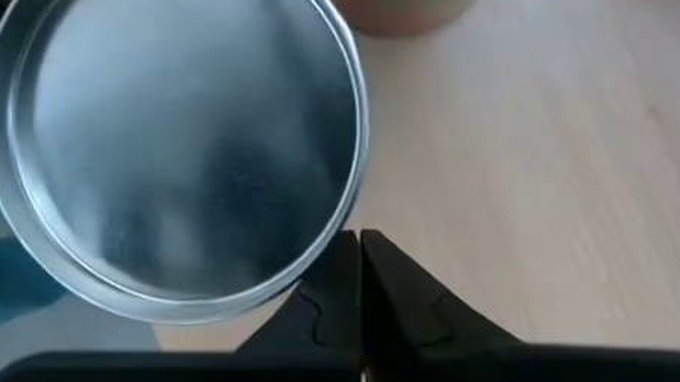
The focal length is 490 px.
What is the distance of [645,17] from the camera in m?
0.207

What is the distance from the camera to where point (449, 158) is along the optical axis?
217 millimetres

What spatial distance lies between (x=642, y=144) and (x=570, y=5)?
2.59 inches

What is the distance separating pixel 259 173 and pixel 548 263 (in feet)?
0.512

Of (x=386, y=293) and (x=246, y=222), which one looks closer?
(x=386, y=293)

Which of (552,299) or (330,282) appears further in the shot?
(552,299)

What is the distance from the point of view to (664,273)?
21.8cm

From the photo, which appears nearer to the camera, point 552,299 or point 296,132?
point 296,132

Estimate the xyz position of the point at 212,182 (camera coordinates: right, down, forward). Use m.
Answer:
(-0.030, -0.002, 0.113)

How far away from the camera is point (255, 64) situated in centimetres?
11.0

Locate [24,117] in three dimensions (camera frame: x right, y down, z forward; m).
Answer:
(-0.077, -0.018, 0.113)

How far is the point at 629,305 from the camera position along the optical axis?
0.721ft

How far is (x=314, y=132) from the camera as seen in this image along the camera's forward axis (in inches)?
4.34

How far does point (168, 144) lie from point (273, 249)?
0.035m

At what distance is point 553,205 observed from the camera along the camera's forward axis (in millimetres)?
217

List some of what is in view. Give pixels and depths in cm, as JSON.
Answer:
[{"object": "silver-topped can", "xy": [174, 114], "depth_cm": 11.2}]

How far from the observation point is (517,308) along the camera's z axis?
0.221 m
